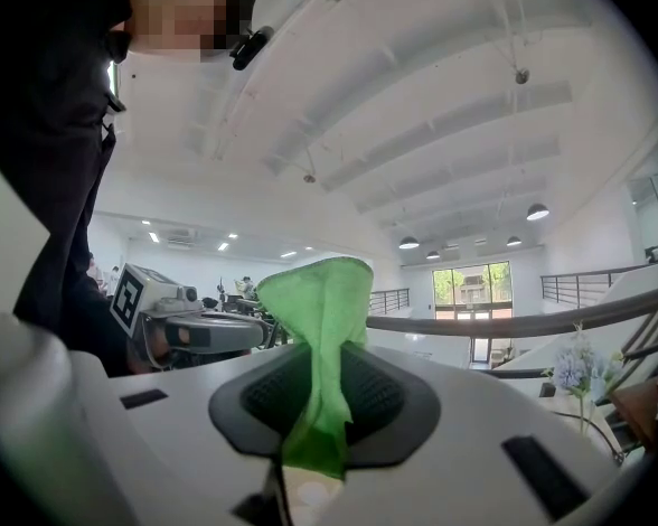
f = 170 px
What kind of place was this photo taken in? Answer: It was taken inside a bright, open room with white walls and a high white ceiling.
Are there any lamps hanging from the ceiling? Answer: Yes, several dome-shaped lamps hang from the ceiling.
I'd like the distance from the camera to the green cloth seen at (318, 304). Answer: ~0.11 meters.
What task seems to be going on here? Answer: A gripper seems to be picking up or holding a piece of green fabric.
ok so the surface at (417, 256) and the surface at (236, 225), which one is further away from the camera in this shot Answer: The surface at (417, 256).
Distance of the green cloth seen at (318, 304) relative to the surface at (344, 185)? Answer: ~3.94 meters.
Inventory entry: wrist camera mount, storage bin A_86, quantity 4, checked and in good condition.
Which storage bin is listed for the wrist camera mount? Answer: Bin A_86
